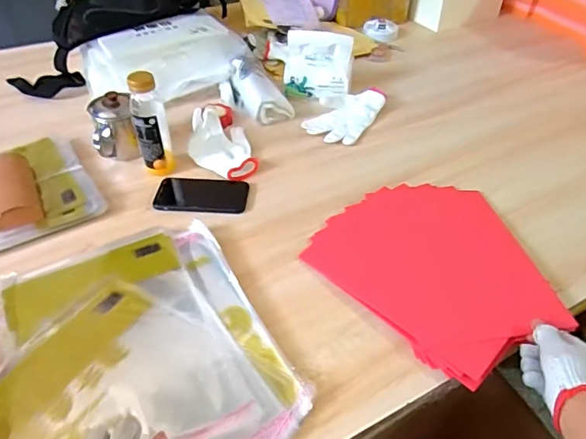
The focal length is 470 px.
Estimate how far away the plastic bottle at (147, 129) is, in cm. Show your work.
Edge pixels: (139, 70), (160, 175)
Physical size ≈ 17.7 cm
Apparent size = √((160 - 139)² + (175 - 70)²) = 107 px
Distance = focal length × physical size / apparent size = 470 × 17.7 / 107 = 77.7 cm
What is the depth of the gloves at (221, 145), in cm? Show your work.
Edge pixels: (223, 104), (223, 177)
Physical size ≈ 13.8 cm
Apparent size = 177 - 104 = 73 px
Distance = focal length × physical size / apparent size = 470 × 13.8 / 73 = 88.8 cm
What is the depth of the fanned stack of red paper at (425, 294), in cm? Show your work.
Edge pixels: (299, 255), (577, 325)
Physical size ≈ 42.2 cm
Apparent size = √((577 - 299)² + (325 - 255)²) = 287 px
Distance = focal length × physical size / apparent size = 470 × 42.2 / 287 = 69.1 cm
